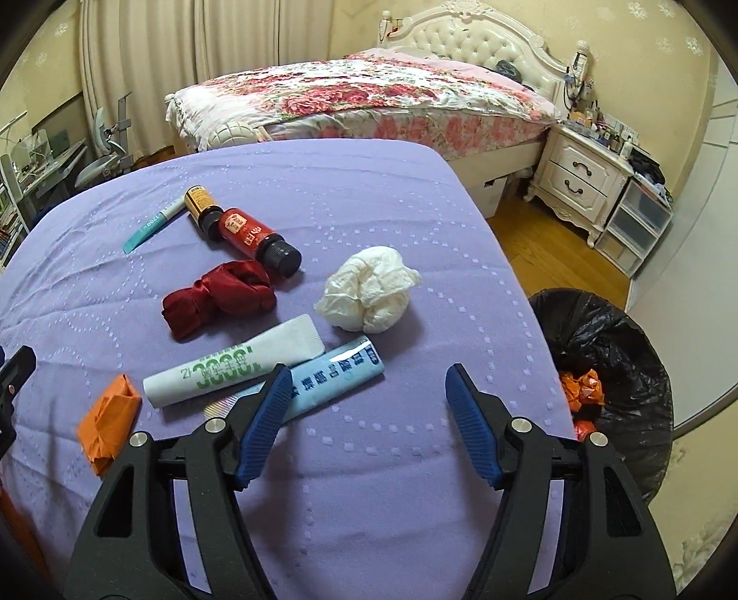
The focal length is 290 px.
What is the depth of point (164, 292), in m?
0.155
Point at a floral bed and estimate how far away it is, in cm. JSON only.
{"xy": [369, 97], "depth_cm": 56.2}
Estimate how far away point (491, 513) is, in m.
0.089
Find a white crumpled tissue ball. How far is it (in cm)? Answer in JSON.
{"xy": [369, 296], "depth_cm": 12.4}
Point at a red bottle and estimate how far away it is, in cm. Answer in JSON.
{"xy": [256, 240], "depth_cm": 16.1}
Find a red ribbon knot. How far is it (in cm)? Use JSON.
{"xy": [216, 298], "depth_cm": 12.5}
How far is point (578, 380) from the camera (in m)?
0.276
